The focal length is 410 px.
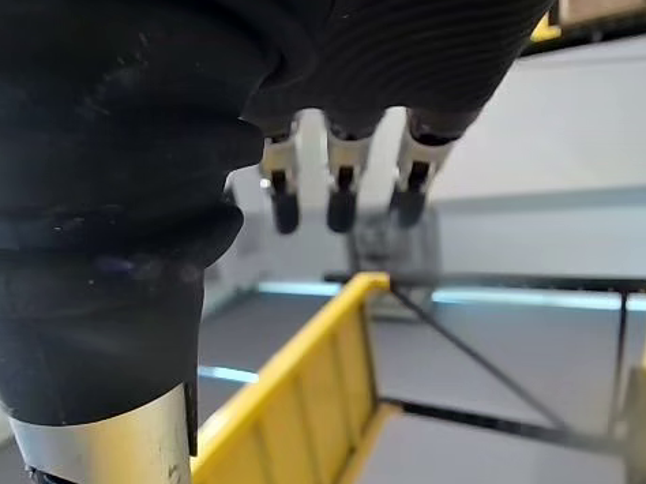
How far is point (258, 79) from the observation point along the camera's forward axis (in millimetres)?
63

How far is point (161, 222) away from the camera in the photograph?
0.058 m

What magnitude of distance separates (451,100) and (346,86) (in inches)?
0.92

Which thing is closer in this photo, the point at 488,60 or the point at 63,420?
the point at 63,420

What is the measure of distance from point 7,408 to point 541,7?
10.9 centimetres

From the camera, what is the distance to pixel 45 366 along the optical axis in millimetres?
53

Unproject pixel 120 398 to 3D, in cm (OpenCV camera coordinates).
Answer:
(-3.1, 2.4, 5.9)

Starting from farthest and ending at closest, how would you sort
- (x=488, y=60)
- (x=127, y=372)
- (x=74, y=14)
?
(x=488, y=60), (x=127, y=372), (x=74, y=14)

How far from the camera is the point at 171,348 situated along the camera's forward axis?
0.062 meters

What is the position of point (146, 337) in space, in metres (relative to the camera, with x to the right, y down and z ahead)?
(-0.026, 0.014, 0.058)

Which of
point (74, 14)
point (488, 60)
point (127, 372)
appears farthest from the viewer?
point (488, 60)

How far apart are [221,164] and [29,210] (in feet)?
0.082

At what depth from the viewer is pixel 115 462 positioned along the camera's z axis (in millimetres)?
61

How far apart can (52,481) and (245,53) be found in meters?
0.071

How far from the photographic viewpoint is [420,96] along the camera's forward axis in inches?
3.34

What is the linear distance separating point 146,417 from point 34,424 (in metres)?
0.016

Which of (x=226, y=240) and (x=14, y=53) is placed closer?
(x=14, y=53)

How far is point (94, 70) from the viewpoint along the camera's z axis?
45 millimetres

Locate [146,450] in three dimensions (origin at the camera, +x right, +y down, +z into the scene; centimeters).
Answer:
(-3.0, 3.5, 6.5)

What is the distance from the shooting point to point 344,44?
6.4 centimetres

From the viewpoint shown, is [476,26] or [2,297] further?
[476,26]

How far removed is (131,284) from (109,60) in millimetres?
26

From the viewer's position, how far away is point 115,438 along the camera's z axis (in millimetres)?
60
